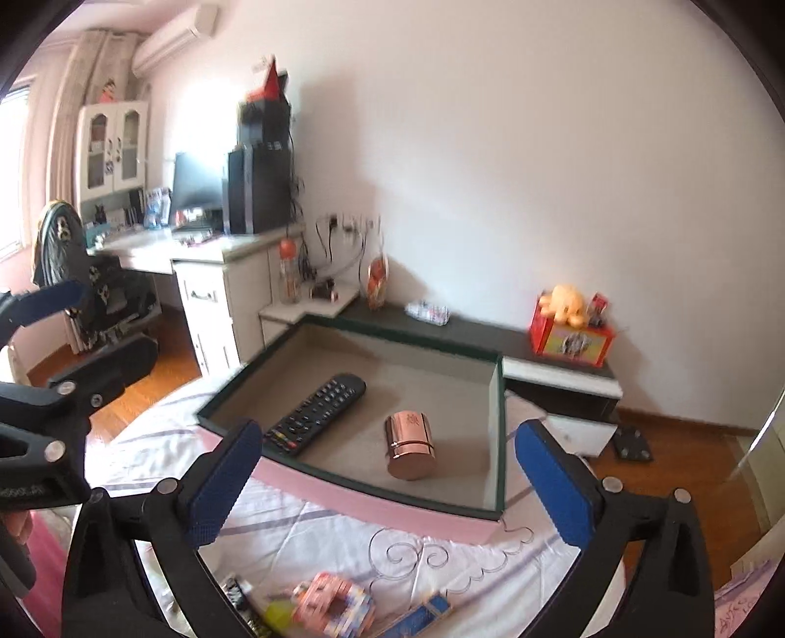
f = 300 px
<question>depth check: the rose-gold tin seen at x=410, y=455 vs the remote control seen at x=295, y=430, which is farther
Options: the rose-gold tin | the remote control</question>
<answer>the remote control</answer>
